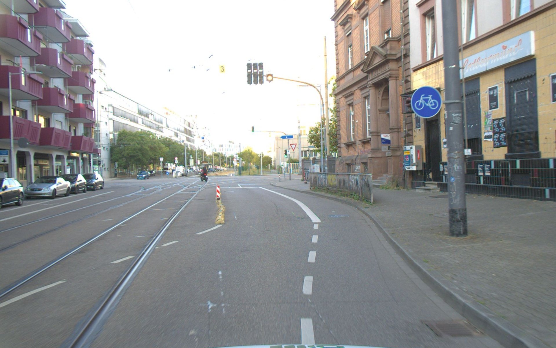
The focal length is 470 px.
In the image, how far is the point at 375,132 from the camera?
24927 millimetres

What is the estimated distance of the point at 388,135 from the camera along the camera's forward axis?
24874mm

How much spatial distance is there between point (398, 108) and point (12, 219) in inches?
674

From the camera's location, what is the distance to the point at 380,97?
24.7m

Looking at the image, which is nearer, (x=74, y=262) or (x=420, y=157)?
(x=74, y=262)

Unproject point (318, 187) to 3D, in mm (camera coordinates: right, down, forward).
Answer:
(2124, 906, 27215)

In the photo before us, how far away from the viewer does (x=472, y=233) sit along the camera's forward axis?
375 inches

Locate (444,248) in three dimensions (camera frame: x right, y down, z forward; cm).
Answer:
(283, 128, 814)

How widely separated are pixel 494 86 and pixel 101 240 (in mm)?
12648

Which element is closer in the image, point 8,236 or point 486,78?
point 8,236

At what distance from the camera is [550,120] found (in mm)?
12912

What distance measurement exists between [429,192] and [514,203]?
18.8ft

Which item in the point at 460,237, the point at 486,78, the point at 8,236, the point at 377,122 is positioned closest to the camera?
the point at 460,237

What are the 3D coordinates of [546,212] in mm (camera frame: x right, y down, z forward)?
(6348, 949, 11259)

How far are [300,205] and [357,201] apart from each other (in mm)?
2306

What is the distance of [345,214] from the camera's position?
607 inches

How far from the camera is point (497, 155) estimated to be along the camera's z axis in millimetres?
15233

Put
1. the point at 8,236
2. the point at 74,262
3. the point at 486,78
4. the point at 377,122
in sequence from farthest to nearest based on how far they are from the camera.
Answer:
the point at 377,122 → the point at 486,78 → the point at 8,236 → the point at 74,262

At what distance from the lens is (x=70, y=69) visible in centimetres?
3814

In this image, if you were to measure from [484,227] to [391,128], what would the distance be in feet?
42.2

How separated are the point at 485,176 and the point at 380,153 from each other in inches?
368

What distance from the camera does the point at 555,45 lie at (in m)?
12.6

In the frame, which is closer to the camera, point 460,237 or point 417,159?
point 460,237
